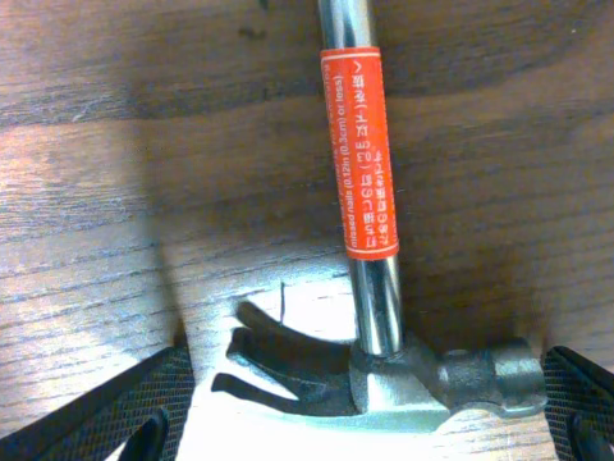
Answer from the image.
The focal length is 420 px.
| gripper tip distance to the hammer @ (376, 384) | 1.6 centimeters |
